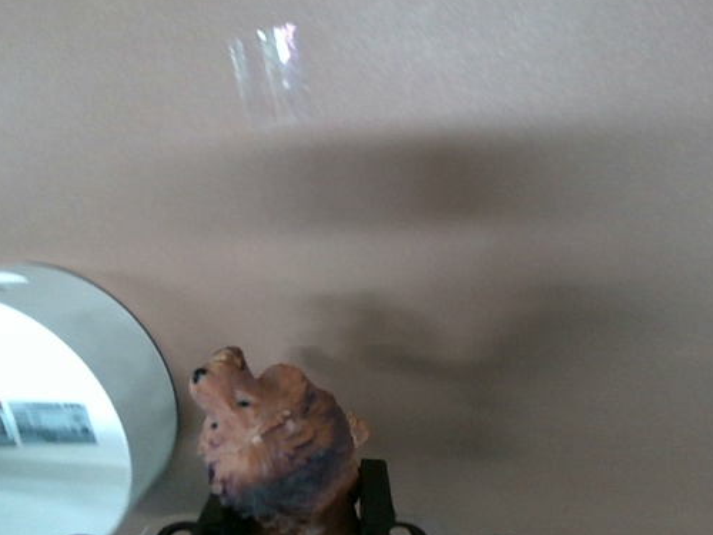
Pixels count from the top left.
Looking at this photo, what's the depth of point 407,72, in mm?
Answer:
174mm
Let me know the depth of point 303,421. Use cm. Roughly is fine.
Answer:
12cm
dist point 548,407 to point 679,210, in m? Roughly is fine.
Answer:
0.08m
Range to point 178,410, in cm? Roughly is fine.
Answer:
22cm
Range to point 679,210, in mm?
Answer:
173mm
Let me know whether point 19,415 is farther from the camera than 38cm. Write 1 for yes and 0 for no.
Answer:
0
